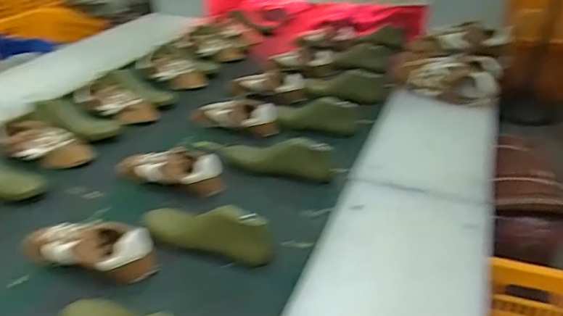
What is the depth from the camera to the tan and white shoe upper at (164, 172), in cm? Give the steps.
Opposite edges: (117, 164), (224, 186)
Real size across the line of sight ~ 21.8 cm
Size in the image = sqrt((224 - 117)**2 + (186 - 164)**2) = 109 px
Focal length ~ 490 px
Depth = focal length * real size / size in the image = 490 * 21.8 / 109 = 98.0 cm
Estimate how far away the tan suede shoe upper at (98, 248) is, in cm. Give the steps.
Opposite edges: (22, 241), (158, 268)
Real size across the line of sight ~ 21.7 cm
Size in the image = sqrt((158 - 22)**2 + (268 - 241)**2) = 139 px
Depth = focal length * real size / size in the image = 490 * 21.7 / 139 = 76.5 cm
